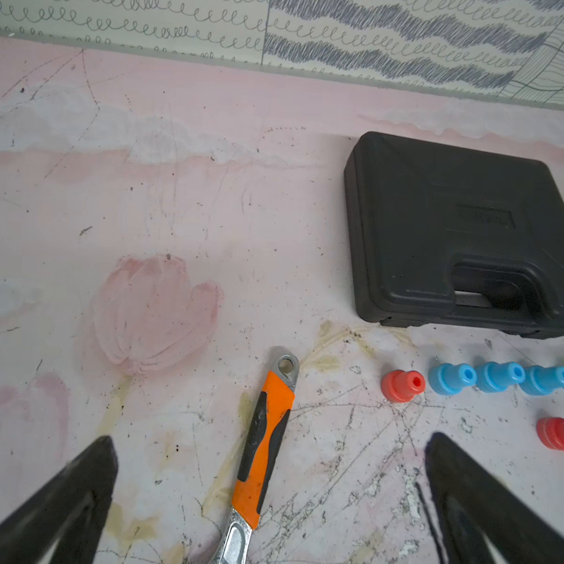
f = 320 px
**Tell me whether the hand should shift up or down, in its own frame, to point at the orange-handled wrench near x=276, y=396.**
down

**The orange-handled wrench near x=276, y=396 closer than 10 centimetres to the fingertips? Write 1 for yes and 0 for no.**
0

